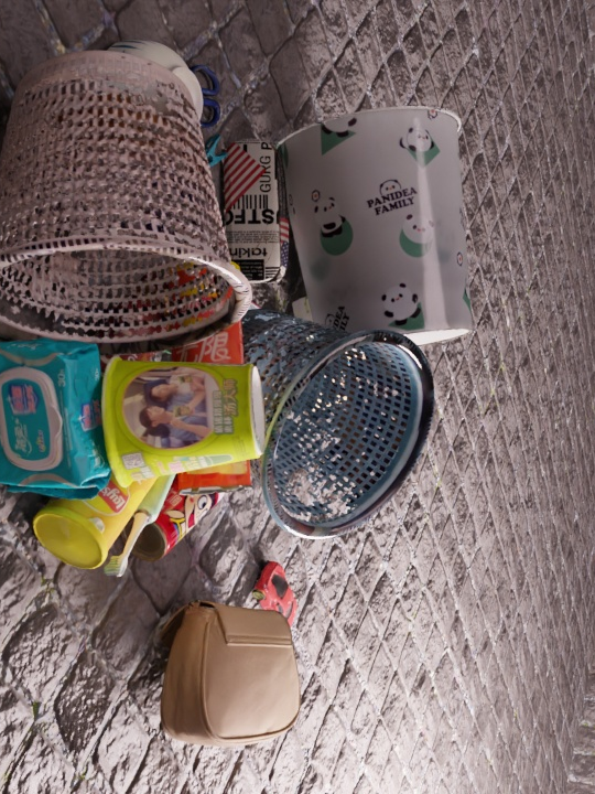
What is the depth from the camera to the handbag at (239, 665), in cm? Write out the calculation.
Edge pixels: (220, 603), (220, 746)
Real span across the view ≈ 15.4 cm
Apparent span = 746 − 603 = 143 px
Focal length ≈ 1010 px
Distance = focal length × real span / apparent span = 1010 × 15.4 / 143 = 108.8 cm
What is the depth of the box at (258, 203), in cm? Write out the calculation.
Edge pixels: (242, 140), (267, 282)
Real span across the view ≈ 16.8 cm
Apparent span = √((267 − 242)² + (282 − 140)²) = 144 px
Distance = focal length × real span / apparent span = 1010 × 16.8 / 144 = 117.8 cm
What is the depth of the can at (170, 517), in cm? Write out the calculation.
Edge pixels: (189, 475), (137, 558)
Real span across the view ≈ 10.1 cm
Apparent span = √((189 − 137)² + (558 − 475)²) = 98 px
Distance = focal length × real span / apparent span = 1010 × 10.1 / 98 = 104.1 cm
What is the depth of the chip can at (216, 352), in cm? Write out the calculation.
Edge pixels: (207, 337), (216, 491)
Real span across the view ≈ 14.4 cm
Apparent span = √((216 − 207)² + (491 − 337)²) = 154 px
Distance = focal length × real span / apparent span = 1010 × 14.4 / 154 = 94.4 cm
